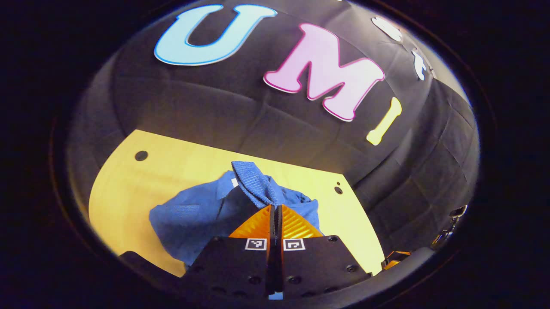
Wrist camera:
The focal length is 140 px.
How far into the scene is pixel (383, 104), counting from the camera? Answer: 0.396 meters.
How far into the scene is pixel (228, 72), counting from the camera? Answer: 0.285 meters.
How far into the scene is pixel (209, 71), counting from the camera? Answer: 0.268 meters.
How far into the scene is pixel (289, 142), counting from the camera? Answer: 0.515 meters.
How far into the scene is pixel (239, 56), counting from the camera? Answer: 0.253 meters.
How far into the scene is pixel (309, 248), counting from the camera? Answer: 0.062 meters.
